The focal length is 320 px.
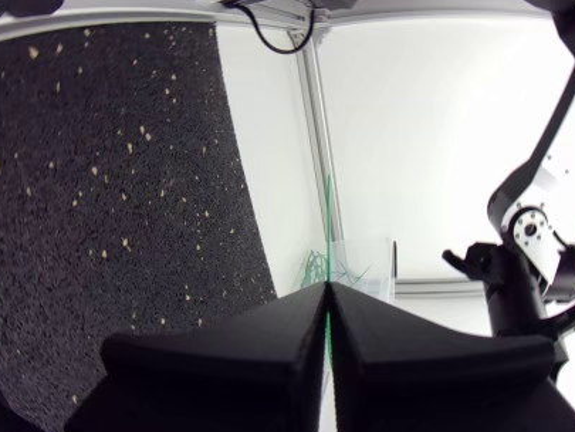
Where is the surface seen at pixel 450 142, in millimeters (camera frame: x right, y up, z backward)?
(369, 167, -655)

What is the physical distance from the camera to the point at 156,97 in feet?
0.805

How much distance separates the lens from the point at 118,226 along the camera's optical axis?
0.212 metres

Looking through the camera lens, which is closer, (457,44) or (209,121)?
(209,121)

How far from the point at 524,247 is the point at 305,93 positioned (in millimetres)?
554

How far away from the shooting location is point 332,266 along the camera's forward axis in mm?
613

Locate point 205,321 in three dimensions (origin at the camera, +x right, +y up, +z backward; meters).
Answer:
(-0.085, -0.106, -0.306)

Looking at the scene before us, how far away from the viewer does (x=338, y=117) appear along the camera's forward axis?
71.0 centimetres

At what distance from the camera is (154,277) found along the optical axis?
24.5 cm

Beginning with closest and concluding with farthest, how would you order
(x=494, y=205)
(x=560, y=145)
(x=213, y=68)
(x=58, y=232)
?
1. (x=58, y=232)
2. (x=560, y=145)
3. (x=494, y=205)
4. (x=213, y=68)

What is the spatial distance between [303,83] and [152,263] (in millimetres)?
545

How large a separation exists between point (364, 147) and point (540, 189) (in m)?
0.521

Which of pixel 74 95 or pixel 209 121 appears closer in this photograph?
pixel 74 95

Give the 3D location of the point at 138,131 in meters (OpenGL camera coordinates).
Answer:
(-0.119, 0.064, -0.229)

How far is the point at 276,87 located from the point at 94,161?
0.406 meters

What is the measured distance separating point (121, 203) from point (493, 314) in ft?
1.066

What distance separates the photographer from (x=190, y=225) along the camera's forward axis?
296 millimetres

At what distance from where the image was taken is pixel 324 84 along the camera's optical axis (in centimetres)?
68.1

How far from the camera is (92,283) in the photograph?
18.6cm

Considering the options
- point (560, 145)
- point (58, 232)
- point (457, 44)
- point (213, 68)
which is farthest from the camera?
point (457, 44)

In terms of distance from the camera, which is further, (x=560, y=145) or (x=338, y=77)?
(x=338, y=77)

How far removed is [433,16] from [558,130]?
0.436 metres

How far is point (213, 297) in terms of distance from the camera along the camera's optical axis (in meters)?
0.326
